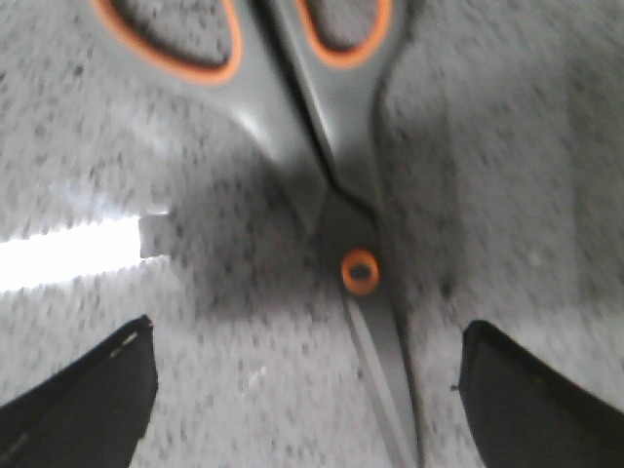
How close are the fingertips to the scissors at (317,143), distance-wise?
approx. 55 mm
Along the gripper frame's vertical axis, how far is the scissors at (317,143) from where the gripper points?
up 46 mm
